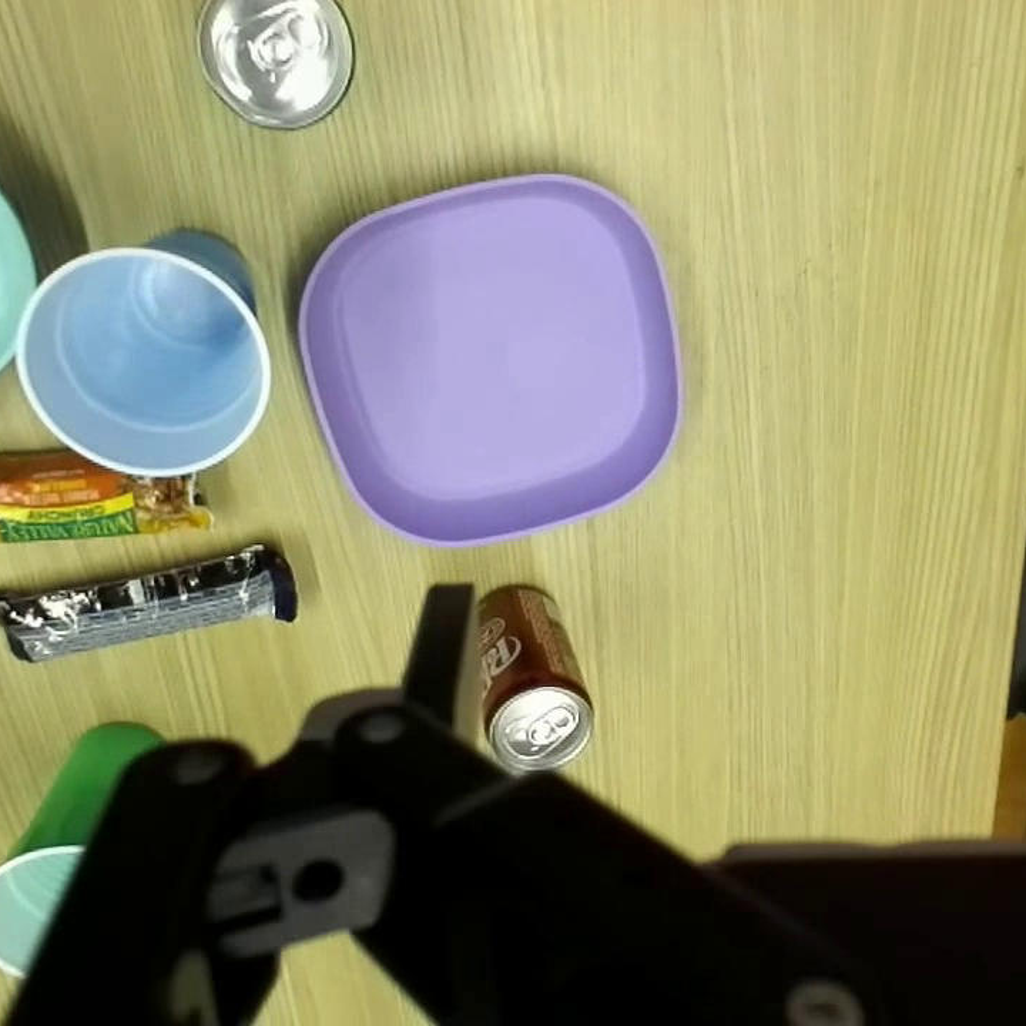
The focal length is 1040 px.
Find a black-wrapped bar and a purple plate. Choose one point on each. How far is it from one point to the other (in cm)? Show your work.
Black-wrapped bar: pixel (140, 600), depth ≈ 55.4 cm
Purple plate: pixel (498, 355), depth ≈ 54.6 cm
Offset across the image ≈ 23.0 cm
Depth offset = 55.4 − 54.6 = 0.8 cm
Straight-line distance = √(offset across the image² + depth offset²) = √(23.0² + 0.8²) = 23.0 cm
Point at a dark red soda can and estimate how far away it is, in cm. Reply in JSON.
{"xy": [527, 657], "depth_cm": 55.4}
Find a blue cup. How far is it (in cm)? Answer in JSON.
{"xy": [140, 355], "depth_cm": 47.1}
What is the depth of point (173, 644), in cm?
59.1
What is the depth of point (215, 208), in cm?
49.1
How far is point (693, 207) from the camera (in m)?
0.528
